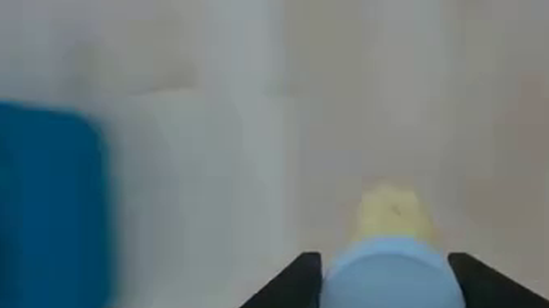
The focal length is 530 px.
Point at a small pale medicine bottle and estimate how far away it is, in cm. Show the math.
Location: (391, 304)
Endpoints: (323, 284), (458, 284)
Span in the image = 458 - 323 = 135 px
True span: about 2.2 cm
Depth = focal length * true span / span in the image = 530 * 2.2 / 135 = 8.6 cm
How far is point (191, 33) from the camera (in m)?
0.248
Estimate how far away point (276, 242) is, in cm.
25.2
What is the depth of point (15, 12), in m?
0.270
